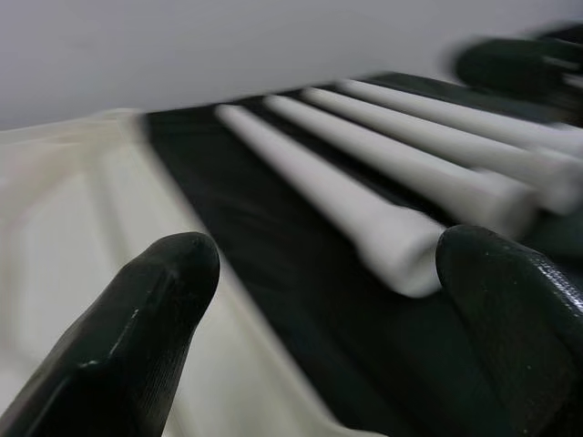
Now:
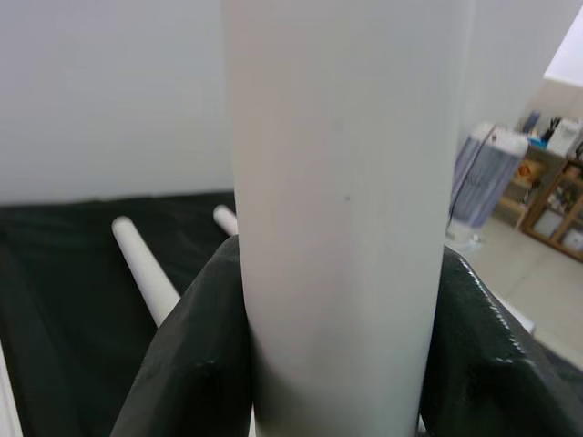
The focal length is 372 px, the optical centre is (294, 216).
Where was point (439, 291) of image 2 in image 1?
on the gripper
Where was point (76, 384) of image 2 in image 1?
[216, 187]
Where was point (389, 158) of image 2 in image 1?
out of view
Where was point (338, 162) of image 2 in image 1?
out of view
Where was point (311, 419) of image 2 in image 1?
out of view
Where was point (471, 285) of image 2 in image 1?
on the gripper
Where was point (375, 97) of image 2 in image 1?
out of view
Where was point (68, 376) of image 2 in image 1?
[210, 184]
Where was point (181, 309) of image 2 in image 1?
on the gripper
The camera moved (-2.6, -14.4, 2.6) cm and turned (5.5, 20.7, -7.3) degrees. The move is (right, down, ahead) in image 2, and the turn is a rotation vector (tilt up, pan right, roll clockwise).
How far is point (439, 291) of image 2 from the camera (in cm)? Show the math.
Match in image 1: it moves with the camera, so can't triangulate
Estimated depth: about 6.7 cm
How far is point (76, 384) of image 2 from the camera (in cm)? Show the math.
Match in image 1: (216, 187)
Lens distortion: small
Corrected for the turn = (216, 187) rotated by (-5.5, -20.7, 7.3) degrees = (61, 201)
Parallax in y = 201 - 384 = -183 px
Pixels from centre = 201 - 216 = -15 px
Depth = (focal length * move down - pixels from centre * move ahead) / parallax = (372 * (-14.4) - (-15) * 2.6) / (-183) = (-5356.8 - (-39)) / (-183) = -5317.8 / (-183) = 29.1 cm
